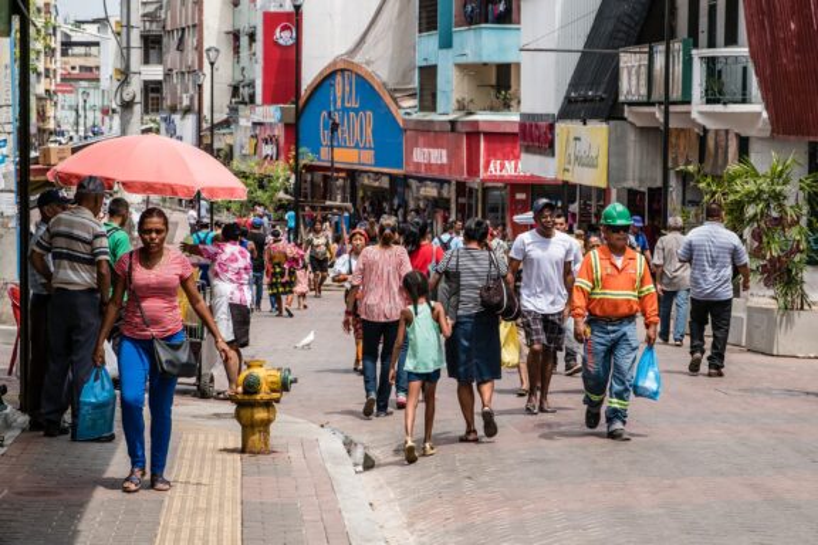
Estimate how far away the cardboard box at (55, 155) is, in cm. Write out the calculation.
Edge pixels: (39, 154), (71, 154)
True size ~ 37.8 cm
Apparent size = 71 - 39 = 32 px
Focal length ~ 1830 px
Distance from the camera = focal length * true size / apparent size = 1830 * 37.8 / 32 = 2161.7 cm
